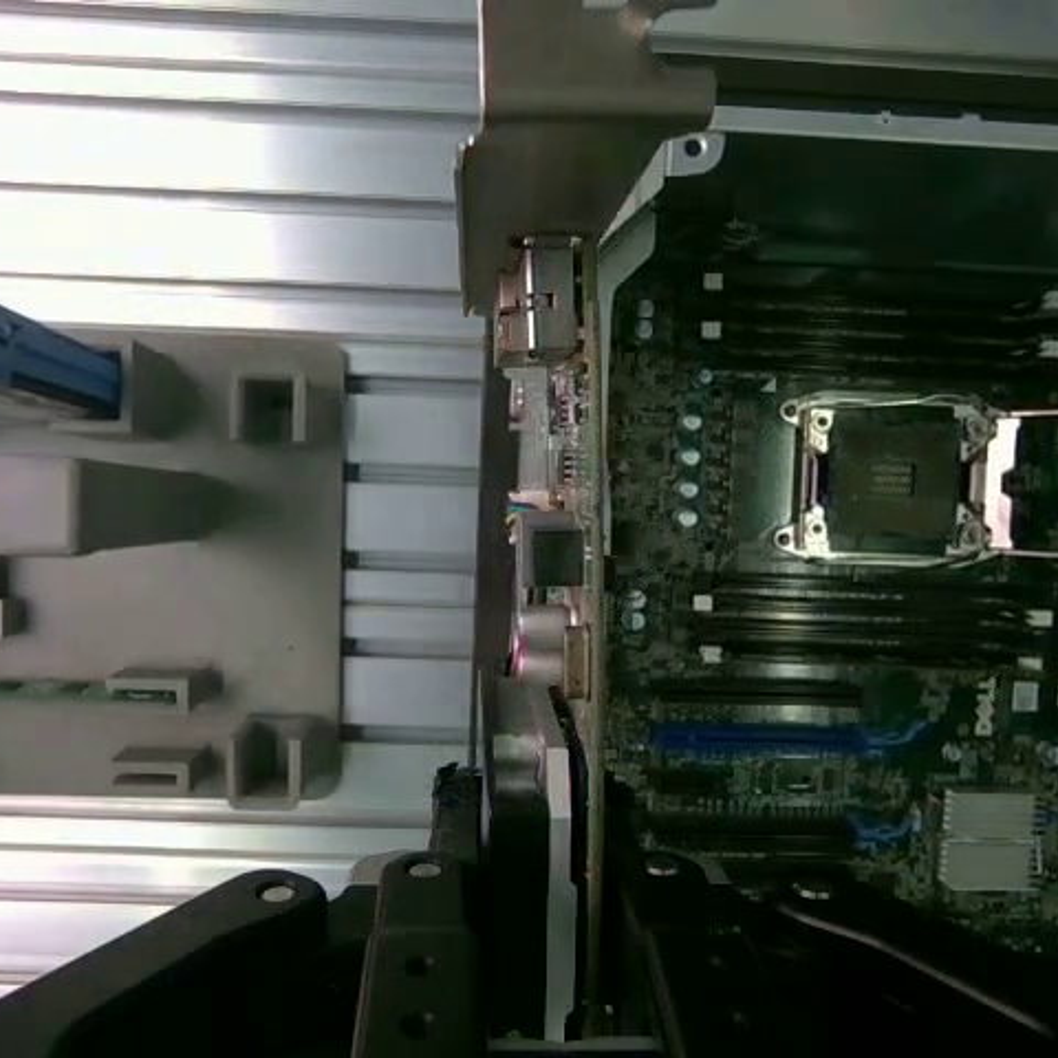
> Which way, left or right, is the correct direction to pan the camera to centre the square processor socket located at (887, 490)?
right
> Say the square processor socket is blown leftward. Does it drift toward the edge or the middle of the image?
the middle
